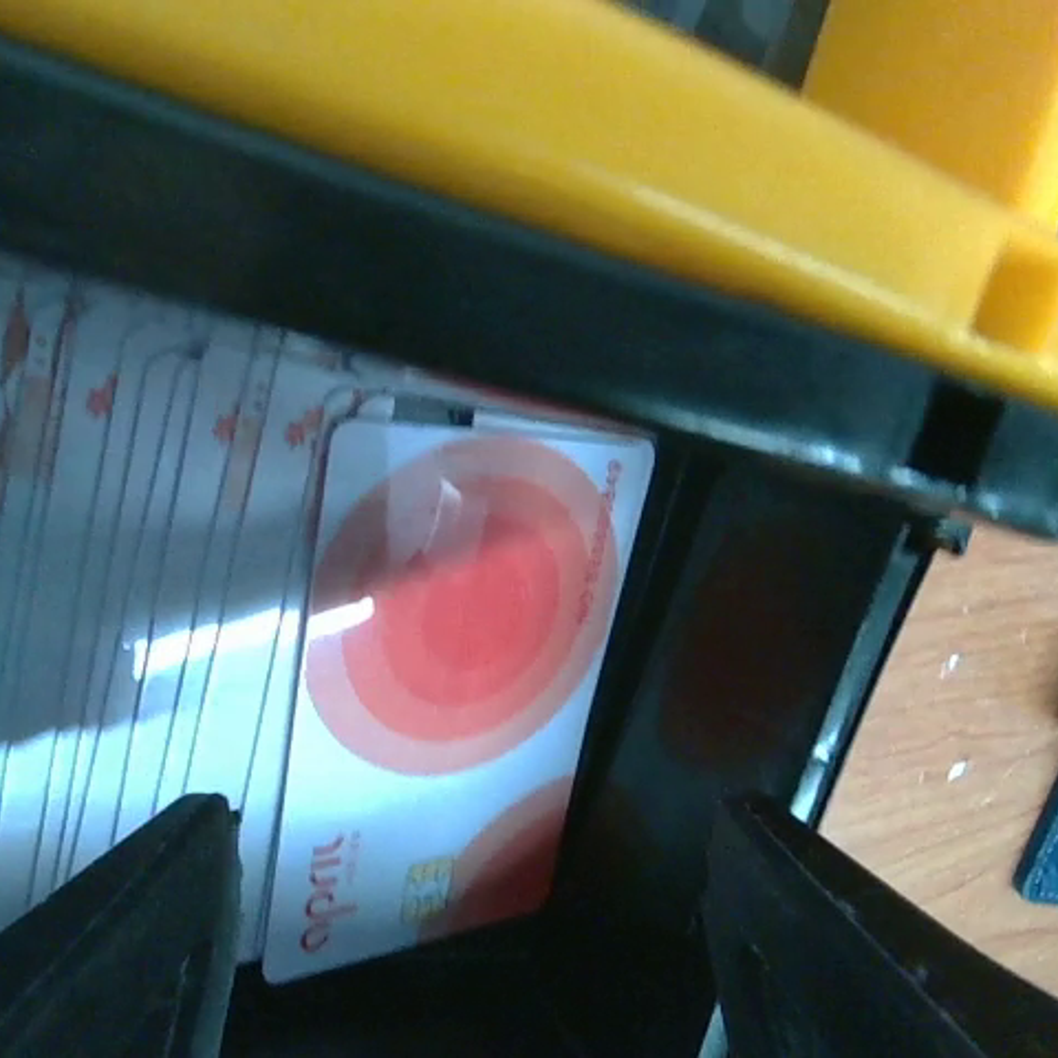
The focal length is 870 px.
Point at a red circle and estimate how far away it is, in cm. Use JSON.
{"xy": [477, 640], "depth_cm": 12.8}
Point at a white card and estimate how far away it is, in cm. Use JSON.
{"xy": [437, 715], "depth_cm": 12.8}
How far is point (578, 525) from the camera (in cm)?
13.2
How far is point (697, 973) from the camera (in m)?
0.124
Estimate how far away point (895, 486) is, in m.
0.061
